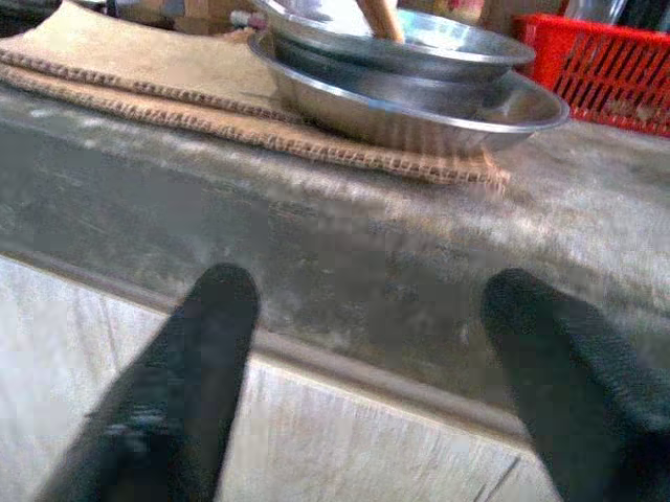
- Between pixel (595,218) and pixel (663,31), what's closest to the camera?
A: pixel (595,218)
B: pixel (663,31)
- A
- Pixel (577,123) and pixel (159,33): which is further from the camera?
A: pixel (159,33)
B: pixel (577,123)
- B
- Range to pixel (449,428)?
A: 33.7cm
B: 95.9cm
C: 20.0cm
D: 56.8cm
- C
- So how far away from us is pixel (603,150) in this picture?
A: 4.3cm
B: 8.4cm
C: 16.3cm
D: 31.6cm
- D
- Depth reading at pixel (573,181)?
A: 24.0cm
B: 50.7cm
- A
